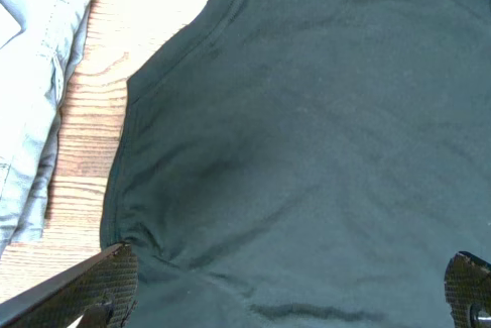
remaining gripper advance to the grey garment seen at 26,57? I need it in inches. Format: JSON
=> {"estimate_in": 6.8}
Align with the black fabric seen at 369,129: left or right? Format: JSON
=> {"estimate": "right"}
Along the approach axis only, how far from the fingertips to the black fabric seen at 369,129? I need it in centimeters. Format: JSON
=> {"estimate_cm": 25.0}
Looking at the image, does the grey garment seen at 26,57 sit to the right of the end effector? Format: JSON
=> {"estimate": false}
